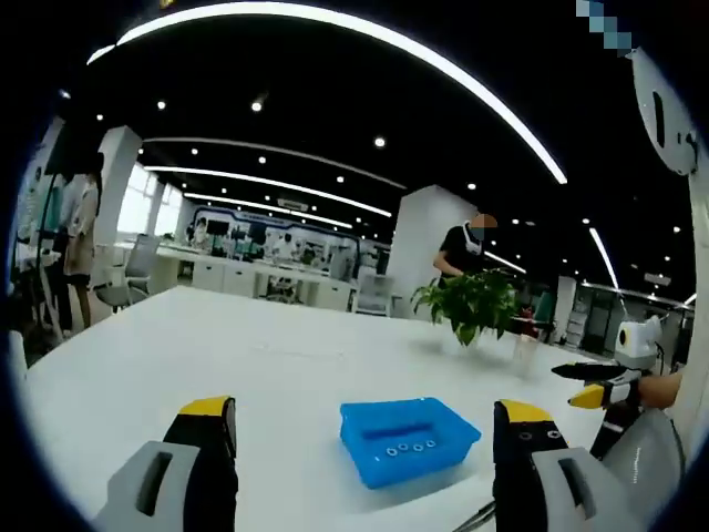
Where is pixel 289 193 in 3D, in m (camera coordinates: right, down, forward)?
(-1.804, -2.207, 4.940)

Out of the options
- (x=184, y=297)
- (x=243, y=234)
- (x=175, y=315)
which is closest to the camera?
(x=175, y=315)

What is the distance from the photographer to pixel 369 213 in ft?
16.614

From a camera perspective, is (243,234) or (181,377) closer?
(181,377)

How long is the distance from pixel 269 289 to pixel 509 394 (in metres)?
4.365

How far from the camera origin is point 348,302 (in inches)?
116.15

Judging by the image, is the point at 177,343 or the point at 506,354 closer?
the point at 177,343

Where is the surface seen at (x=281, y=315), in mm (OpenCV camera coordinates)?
(-328, 106, 859)

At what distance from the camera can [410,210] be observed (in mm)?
3692

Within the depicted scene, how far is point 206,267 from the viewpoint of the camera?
7.131 ft

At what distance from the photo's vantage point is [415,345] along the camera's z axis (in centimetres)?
85.4

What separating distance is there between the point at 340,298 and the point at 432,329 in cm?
181.5

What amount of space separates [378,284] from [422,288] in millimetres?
2253

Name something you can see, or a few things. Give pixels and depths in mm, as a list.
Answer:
- plant (471,305): 686 mm
- person (458,253): 1683 mm
- container (408,440): 295 mm

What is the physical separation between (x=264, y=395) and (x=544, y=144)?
3.035 meters

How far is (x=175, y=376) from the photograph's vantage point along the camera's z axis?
11.10 inches

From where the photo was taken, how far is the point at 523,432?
6.3cm

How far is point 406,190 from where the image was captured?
4.098 metres
